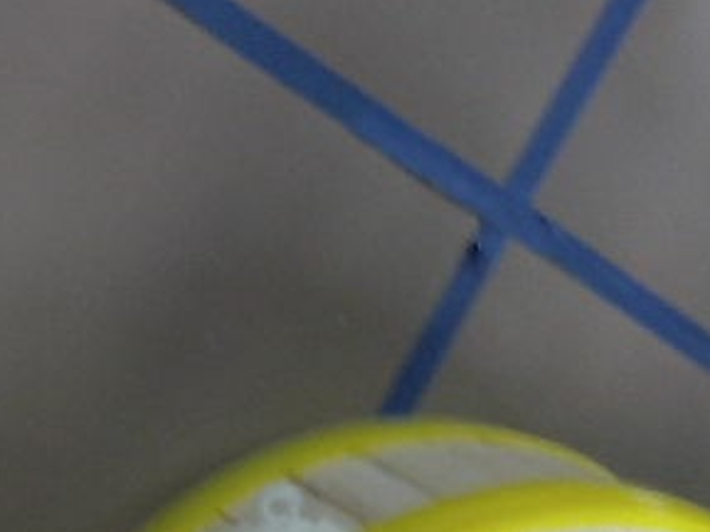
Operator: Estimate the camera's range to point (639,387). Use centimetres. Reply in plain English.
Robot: I'd say 33.5 centimeters.
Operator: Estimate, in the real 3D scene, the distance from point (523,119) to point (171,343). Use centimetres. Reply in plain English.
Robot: roughly 11.1 centimeters
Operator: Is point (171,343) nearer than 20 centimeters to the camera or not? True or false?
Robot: False
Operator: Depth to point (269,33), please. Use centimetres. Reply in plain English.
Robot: About 26.8 centimeters.
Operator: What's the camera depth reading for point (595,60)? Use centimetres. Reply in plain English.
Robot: Depth: 31.5 centimeters.
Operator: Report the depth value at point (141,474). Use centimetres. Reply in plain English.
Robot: Estimated at 26.3 centimeters.
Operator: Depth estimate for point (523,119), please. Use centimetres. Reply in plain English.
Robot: I'd estimate 30.6 centimeters.
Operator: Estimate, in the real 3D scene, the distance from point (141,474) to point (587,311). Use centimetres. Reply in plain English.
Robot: Around 13.2 centimeters, point to point.
